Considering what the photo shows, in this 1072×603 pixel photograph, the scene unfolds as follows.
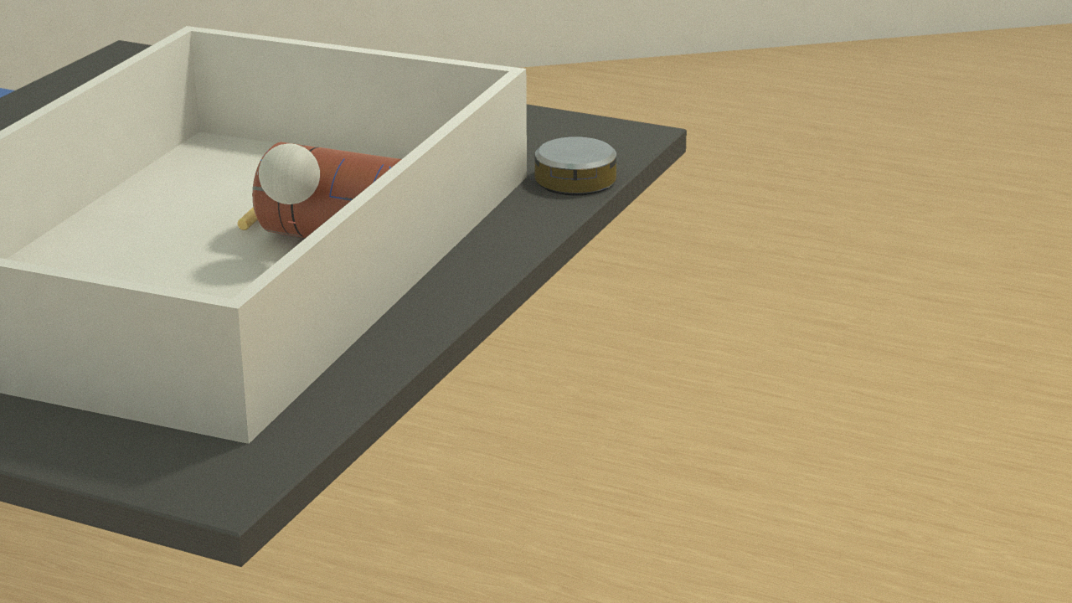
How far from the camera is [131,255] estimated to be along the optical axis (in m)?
1.89

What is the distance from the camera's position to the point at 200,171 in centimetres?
207.7

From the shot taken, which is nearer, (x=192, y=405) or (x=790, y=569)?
(x=192, y=405)

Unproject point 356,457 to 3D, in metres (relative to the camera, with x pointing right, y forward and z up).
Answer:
(-0.146, 1.595, -0.127)

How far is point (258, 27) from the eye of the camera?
15.592ft

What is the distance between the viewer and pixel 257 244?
1.91m

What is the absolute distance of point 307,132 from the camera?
2129 mm

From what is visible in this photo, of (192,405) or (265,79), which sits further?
(265,79)

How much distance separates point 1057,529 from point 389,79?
1462 mm

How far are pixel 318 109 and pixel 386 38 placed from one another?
9.074 feet

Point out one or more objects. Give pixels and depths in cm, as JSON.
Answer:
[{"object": "ball", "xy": [289, 173], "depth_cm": 180.8}]

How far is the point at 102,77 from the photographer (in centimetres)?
199.5

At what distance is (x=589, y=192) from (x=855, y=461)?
131.9cm

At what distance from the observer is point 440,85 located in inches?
80.48

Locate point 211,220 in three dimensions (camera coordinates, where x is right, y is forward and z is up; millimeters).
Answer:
(-324, 1959, 81)

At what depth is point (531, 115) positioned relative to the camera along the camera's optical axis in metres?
2.23

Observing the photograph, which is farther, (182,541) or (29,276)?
(29,276)

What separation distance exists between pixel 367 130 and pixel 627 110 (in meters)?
2.62
